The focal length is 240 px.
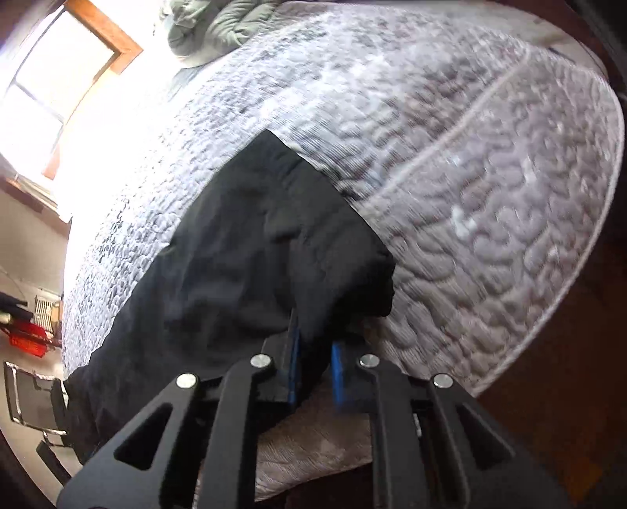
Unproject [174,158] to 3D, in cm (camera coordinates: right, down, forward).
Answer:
(-24.5, -17.0, 33.8)

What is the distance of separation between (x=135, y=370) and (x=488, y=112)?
0.460m

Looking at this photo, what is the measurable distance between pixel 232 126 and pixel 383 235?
0.832 ft

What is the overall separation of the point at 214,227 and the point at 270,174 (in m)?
0.068

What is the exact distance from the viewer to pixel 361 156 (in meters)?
0.185

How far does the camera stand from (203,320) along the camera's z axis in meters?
0.173

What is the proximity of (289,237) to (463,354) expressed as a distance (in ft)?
0.460

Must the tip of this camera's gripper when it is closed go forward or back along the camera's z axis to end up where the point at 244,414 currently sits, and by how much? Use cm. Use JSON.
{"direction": "back", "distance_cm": 7.6}

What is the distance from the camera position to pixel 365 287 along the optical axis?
0.385 ft

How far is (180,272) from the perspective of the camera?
202 mm

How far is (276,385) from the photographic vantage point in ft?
0.230

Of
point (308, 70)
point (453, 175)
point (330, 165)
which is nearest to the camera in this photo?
point (453, 175)

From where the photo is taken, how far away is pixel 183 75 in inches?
29.59

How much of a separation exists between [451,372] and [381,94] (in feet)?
0.820

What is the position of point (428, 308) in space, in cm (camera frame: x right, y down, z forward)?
(7.1, 3.3, 13.8)

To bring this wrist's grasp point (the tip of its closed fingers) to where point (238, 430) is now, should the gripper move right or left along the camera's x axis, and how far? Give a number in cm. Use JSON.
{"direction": "left", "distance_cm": 2.1}

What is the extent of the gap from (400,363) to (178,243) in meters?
0.226

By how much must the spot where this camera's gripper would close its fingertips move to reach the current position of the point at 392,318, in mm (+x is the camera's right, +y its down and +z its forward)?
(48, 3, 16)

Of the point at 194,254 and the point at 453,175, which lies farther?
the point at 194,254

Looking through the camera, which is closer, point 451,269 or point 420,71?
point 451,269

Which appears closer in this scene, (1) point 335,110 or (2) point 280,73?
(1) point 335,110

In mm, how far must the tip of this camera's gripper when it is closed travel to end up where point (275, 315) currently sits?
41

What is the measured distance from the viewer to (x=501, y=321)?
11.4 cm

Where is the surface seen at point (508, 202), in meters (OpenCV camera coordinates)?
(0.144, -0.041, 0.134)

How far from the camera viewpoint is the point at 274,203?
0.612ft

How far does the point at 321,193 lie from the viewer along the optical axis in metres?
0.165

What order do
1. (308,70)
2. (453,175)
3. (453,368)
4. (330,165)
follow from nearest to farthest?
1. (453,368)
2. (453,175)
3. (330,165)
4. (308,70)
